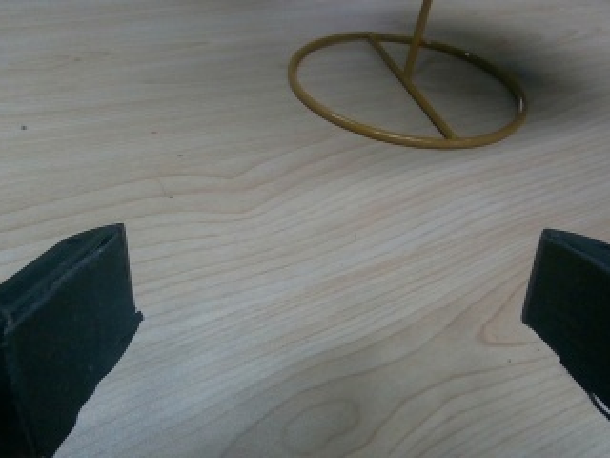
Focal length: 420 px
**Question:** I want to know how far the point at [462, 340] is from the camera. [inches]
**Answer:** 5.8 inches

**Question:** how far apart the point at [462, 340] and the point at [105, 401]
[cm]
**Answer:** 11.8 centimetres

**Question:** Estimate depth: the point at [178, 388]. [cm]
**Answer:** 12.5 centimetres

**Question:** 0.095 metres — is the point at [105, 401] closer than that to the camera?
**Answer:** no

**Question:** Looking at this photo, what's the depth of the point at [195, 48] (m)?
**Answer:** 0.302 metres

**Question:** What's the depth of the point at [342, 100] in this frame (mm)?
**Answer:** 264 millimetres

